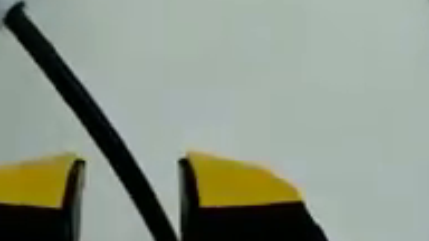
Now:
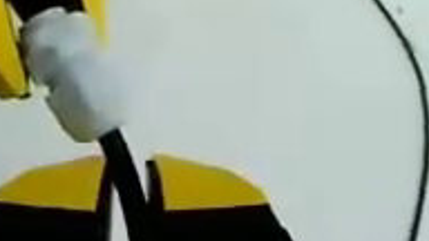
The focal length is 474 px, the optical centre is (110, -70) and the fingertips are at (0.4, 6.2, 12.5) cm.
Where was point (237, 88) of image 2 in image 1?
[232, 20]
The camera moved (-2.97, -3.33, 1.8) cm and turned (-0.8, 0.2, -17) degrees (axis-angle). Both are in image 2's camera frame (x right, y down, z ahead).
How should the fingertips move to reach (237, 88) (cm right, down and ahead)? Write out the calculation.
Same point in image 1: (232, 20)
Lens distortion: too large to triangulate
Depth ≈ 35.5 cm
Right of the camera ≈ 10.2 cm
Down from the camera ≈ 12.6 cm
From the fingertips = (right, down, depth) − fingertips = (10.2, 12.6, 35.5) − (0.4, 6.2, 12.5) = (9.8, 6.4, 23.0) cm
Between the fingers? no
